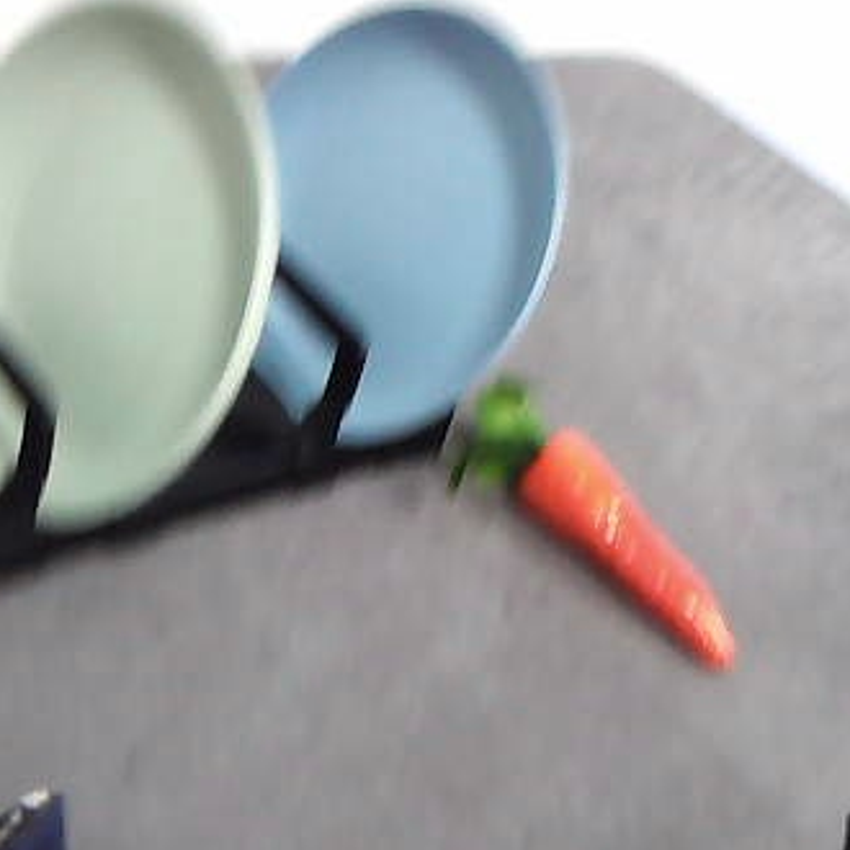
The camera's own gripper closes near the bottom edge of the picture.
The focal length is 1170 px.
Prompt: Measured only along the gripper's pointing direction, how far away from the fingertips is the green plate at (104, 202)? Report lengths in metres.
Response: Approximately 0.395 m

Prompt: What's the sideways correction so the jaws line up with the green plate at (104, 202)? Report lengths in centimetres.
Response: 14.9 cm to the left

